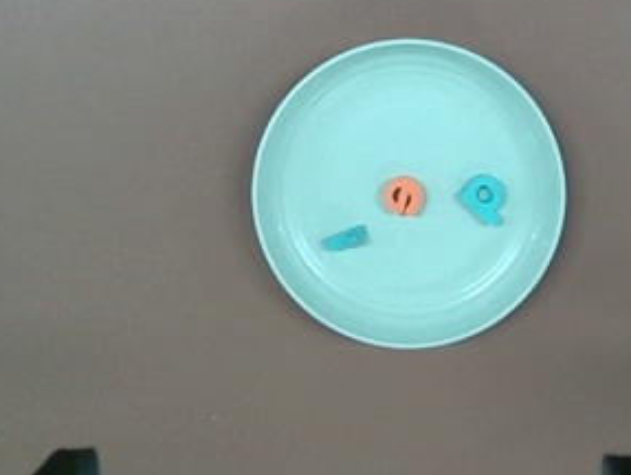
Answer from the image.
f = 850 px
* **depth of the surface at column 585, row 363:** 57 cm
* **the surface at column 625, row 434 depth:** 58 cm
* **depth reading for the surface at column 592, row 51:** 53 cm
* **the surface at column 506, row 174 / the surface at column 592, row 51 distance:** 10 cm
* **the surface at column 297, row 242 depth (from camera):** 57 cm
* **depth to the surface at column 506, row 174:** 54 cm
